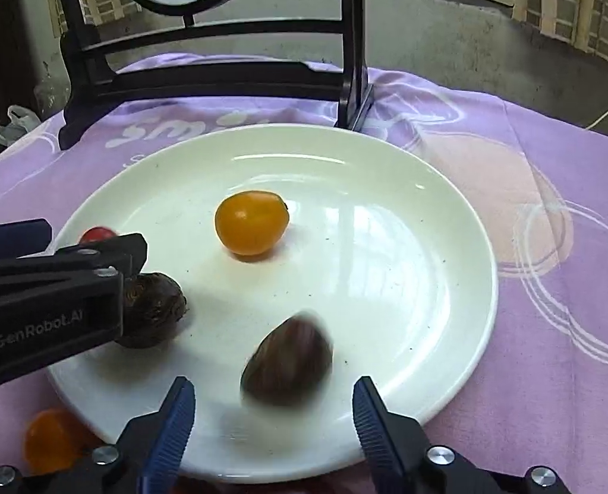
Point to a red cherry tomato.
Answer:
[97,234]

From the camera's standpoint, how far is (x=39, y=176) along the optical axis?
0.322 meters

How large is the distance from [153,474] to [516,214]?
26.9 centimetres

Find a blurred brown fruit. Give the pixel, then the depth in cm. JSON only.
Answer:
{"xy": [287, 359], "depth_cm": 13.0}

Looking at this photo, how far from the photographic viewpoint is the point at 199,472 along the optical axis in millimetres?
102

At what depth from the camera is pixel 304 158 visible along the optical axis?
0.275m

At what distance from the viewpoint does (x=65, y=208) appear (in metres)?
0.269

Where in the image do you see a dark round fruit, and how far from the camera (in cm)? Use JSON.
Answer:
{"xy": [154, 310], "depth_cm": 16.0}

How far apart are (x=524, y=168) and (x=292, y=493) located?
0.302 meters

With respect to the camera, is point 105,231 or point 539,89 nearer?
point 105,231

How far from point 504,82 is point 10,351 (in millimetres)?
1040

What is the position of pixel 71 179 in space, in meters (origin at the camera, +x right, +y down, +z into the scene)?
(-0.225, -0.074, 0.304)

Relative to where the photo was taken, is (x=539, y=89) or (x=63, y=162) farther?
(x=539, y=89)

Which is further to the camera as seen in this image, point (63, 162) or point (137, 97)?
point (137, 97)

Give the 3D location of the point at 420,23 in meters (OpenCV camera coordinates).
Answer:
(0.298, -0.567, 0.763)

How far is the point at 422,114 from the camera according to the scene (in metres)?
0.355

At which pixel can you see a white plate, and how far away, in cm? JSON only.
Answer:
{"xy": [422, 197], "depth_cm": 23.3}

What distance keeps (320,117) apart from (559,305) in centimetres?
27.1

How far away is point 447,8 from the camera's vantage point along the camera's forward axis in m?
0.710

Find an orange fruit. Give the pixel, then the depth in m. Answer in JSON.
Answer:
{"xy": [251, 222], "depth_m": 0.196}

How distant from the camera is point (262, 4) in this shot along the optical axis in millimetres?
836

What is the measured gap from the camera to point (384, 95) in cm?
39.3
